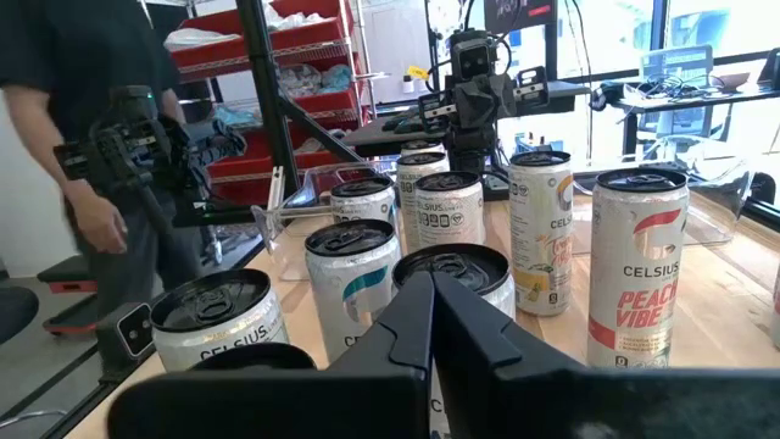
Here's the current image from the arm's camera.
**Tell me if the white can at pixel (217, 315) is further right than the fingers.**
No

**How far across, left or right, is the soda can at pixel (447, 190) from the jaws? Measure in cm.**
Right: 3 cm

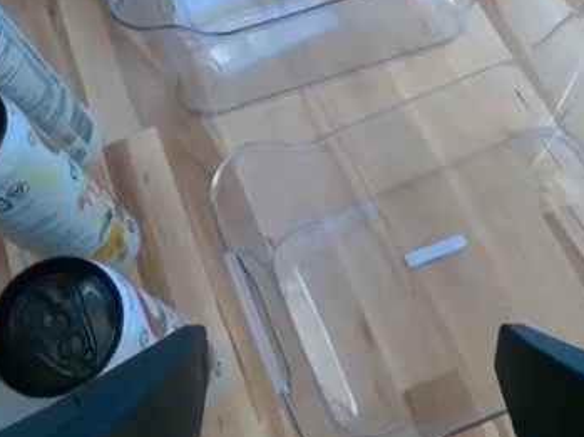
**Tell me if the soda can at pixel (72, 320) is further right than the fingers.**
No

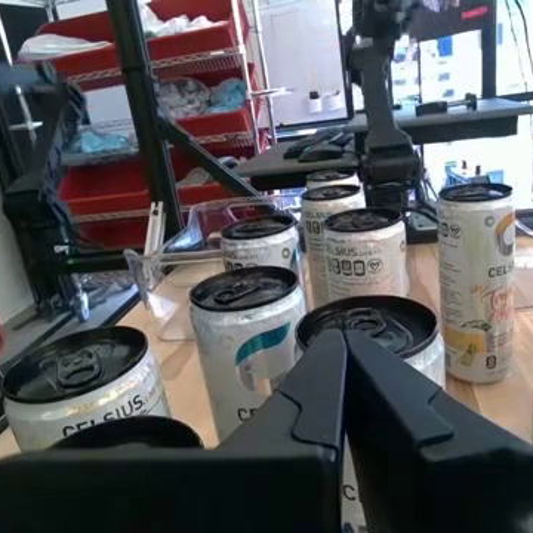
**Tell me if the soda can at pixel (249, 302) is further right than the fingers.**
No

